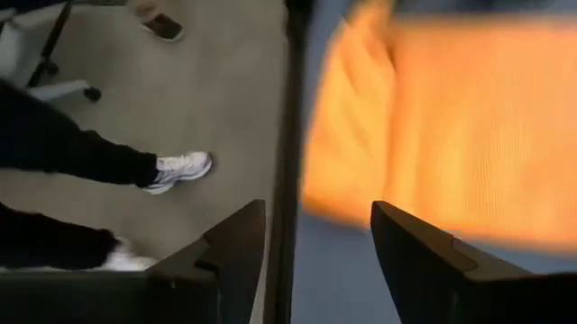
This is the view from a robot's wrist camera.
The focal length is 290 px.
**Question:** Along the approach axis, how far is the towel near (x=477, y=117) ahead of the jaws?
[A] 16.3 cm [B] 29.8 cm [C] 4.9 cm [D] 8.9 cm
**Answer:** [D] 8.9 cm

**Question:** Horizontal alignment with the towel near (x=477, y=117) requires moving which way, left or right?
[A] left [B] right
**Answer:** [B] right

